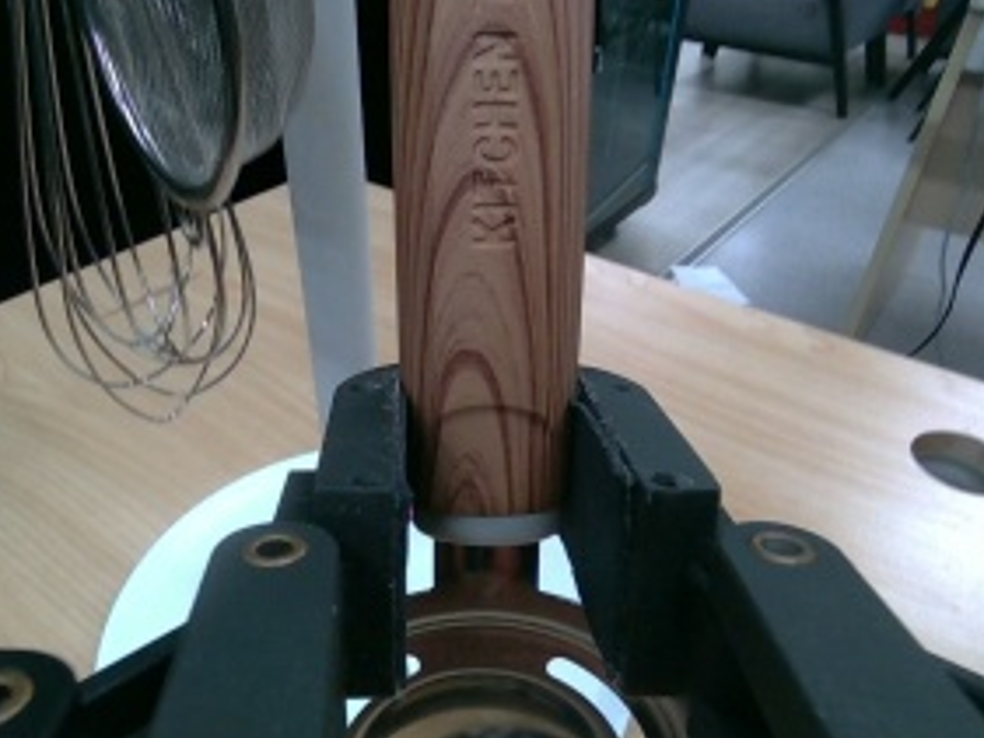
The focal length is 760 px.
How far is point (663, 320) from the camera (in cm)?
50.0
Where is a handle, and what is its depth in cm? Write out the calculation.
Pixel: (488, 236)
Endpoints: (397, 269), (583, 269)
Size in the image = 583 - 397 = 186 px
True size ~ 2.3 cm
Distance from the camera = focal length * true size / size in the image = 760 * 2.3 / 186 = 9.4 cm
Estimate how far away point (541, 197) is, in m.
0.090
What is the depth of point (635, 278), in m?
0.545
